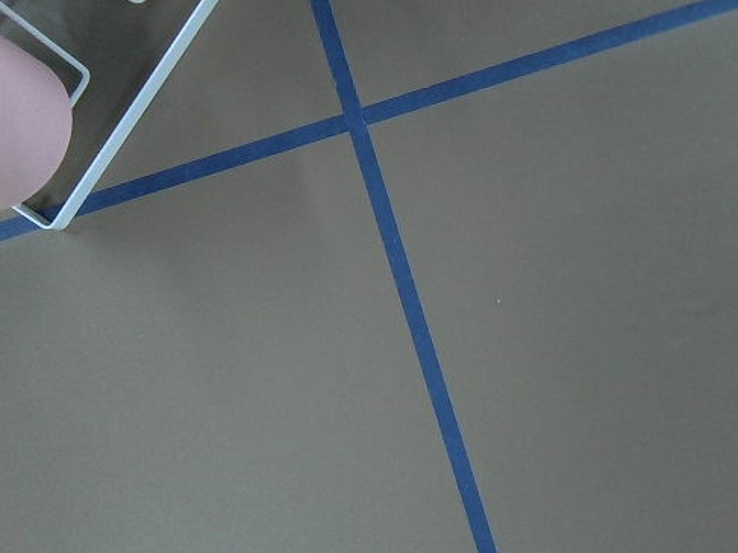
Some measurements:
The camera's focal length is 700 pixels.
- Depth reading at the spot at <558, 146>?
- 37.2 cm.
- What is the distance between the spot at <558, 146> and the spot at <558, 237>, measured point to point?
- About 4.8 cm.
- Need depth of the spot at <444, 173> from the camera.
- Roughly 37.7 cm from the viewpoint.
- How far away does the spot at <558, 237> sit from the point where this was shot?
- That's 37.3 cm.
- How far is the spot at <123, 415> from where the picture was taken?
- The spot at <123, 415> sits about 39.4 cm away.
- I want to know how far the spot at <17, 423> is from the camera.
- It's 39.9 cm away.
